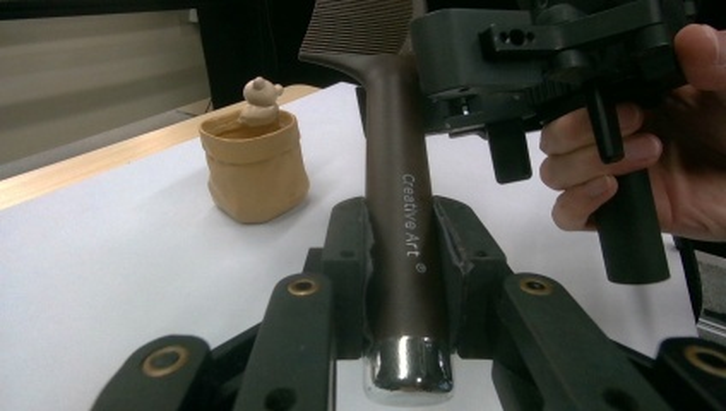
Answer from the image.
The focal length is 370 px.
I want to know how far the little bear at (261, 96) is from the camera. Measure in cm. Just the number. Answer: 30.6
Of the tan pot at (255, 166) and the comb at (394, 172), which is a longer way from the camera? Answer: tan pot
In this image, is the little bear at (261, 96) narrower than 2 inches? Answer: Yes.
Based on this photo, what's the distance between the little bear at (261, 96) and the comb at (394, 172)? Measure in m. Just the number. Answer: 0.251
